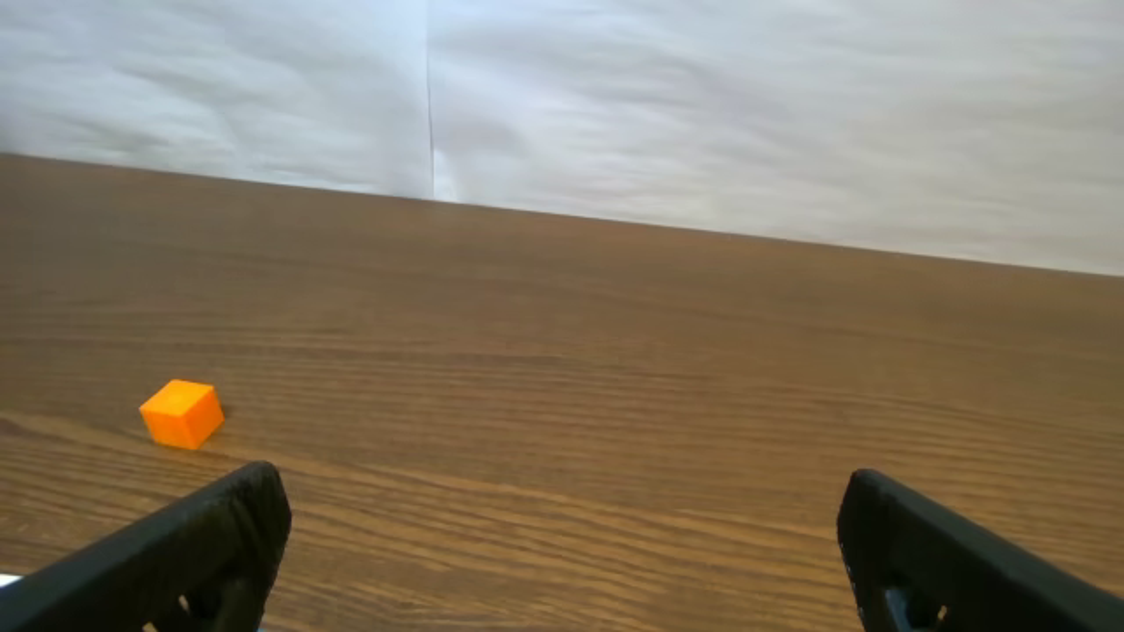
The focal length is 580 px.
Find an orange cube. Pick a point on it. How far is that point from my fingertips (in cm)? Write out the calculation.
Where the fingertips would meet: pixel (565, 492), depth ≈ 9.8 cm
Orange cube: pixel (181, 416), depth ≈ 30.8 cm
Forward = object depth - fingertip depth = 30.8 - 9.8 = 21.0 cm
Right of the fingertips ≈ -20.6 cm
Down from the fingertips ≈ 2.2 cm
Straight-line distance = √(forward² + right² + down²) = √(21.0² + (-20.6)² + 2.2²) = 29.5 cm
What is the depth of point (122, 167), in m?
0.66
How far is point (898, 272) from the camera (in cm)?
55.8
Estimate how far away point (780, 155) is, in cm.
56.0
